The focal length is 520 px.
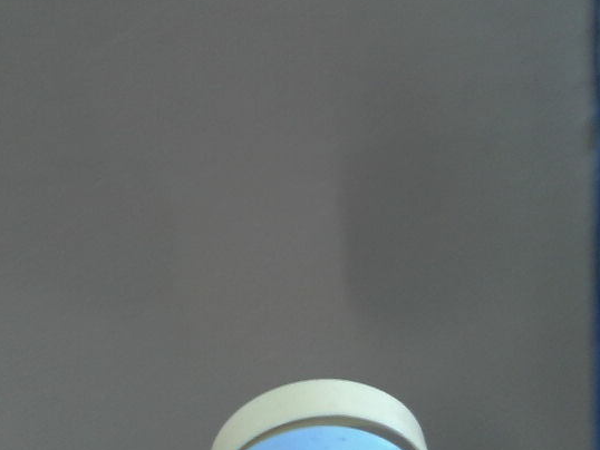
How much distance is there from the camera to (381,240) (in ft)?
0.84

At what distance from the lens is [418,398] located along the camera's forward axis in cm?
26.3

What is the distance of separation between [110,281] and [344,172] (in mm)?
121

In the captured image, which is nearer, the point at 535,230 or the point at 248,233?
the point at 248,233

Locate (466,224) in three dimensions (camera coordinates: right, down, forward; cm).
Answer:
(8.3, 0.0, 26.2)

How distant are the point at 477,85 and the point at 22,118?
213 mm

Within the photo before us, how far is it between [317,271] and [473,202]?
3.37 inches

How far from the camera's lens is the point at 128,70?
232 millimetres

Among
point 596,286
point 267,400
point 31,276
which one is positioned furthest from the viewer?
point 596,286

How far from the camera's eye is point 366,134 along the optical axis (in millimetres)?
252

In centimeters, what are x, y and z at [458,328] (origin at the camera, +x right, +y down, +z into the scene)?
(8.1, 5.2, 26.5)

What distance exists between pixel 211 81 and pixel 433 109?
10.7cm

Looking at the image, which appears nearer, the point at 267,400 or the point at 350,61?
the point at 267,400

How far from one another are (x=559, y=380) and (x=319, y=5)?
226mm

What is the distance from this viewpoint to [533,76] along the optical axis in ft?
0.87

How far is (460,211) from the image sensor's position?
261mm

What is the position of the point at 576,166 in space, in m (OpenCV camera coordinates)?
(0.141, -0.030, 0.271)

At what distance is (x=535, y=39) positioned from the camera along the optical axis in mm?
263

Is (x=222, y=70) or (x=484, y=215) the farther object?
(x=484, y=215)

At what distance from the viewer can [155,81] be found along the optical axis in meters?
0.23

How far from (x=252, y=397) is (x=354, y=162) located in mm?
124

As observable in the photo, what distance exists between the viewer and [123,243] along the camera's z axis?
235mm

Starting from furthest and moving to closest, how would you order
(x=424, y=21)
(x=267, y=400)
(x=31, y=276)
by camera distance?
1. (x=424, y=21)
2. (x=31, y=276)
3. (x=267, y=400)
